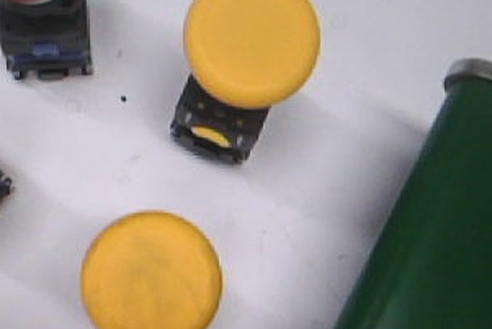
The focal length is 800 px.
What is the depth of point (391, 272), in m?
0.226
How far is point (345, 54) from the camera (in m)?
0.303
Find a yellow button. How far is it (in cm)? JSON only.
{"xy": [252, 27], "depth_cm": 22.2}
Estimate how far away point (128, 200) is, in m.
0.291
